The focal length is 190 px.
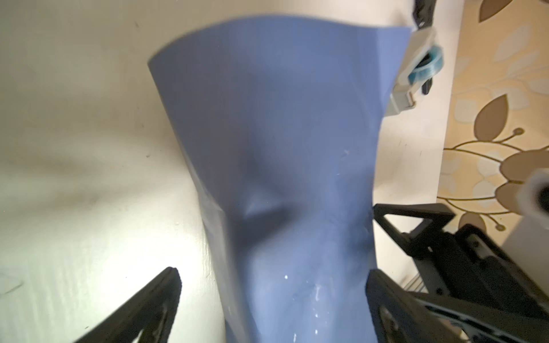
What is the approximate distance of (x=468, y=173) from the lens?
0.54 m

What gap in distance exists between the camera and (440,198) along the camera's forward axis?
1.959ft

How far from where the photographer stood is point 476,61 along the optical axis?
0.52 metres

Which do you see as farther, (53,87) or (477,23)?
(477,23)

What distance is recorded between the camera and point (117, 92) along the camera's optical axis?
0.390ft

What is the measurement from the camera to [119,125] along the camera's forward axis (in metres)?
0.12

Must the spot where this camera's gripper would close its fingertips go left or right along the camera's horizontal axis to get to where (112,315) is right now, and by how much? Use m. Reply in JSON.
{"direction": "left", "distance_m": 0.054}

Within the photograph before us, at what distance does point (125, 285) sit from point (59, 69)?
0.13 meters

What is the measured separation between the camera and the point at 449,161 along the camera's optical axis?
0.57 meters

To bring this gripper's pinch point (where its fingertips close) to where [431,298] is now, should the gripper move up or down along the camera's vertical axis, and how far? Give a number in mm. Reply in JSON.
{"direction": "down", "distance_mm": 47}

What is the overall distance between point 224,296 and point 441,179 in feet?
2.33

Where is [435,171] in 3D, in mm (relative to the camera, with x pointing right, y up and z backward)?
(441, -2, -519)

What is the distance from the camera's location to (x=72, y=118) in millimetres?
109

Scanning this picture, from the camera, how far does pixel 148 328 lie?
79 mm

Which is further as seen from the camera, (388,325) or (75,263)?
(75,263)

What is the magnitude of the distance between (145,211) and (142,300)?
3.05 inches

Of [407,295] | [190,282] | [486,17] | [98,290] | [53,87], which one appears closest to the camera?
[407,295]

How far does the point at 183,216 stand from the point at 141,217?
0.03 metres

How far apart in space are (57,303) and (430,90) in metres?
0.62

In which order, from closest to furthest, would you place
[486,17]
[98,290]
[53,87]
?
[53,87], [98,290], [486,17]

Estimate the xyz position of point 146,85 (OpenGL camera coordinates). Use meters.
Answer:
(-0.084, 0.053, -0.127)

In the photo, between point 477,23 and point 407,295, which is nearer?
point 407,295

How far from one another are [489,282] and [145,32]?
12.75 inches

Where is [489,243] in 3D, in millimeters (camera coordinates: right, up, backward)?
(216, -68, -191)

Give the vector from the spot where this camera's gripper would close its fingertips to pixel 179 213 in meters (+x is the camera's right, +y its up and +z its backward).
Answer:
(-0.072, 0.020, -0.054)

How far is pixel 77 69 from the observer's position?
4.24 inches

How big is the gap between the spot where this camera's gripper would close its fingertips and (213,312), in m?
0.12
